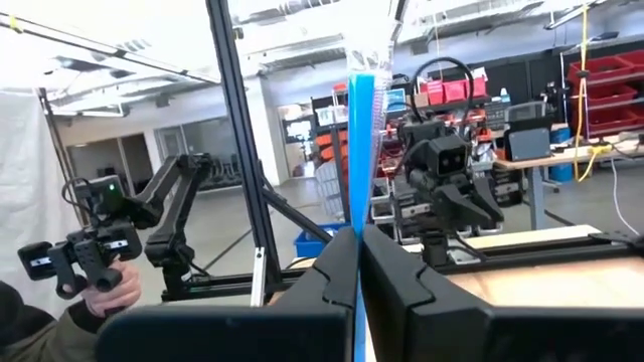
Input: Estimate how far from the lens the point at 177,143 is. Answer in feet. A rough figure will do. Number only.
Output: 16
Input: The point at 100,159 or the point at 375,262, which one's closer?
Output: point at 375,262
Input: What depth does the camera see the point at 262,128 at? Answer in feet. A rough figure will do. Number only.
Output: 16
Input: I'd like the distance from the camera to the point at 551,25. Answer in feet. A rough figure will do. Number only.
Output: 14
Input: Using depth, how far is the point at 262,128 from the point at 100,159? Answer in feet. A rough figure will do. Number only.
Output: 8
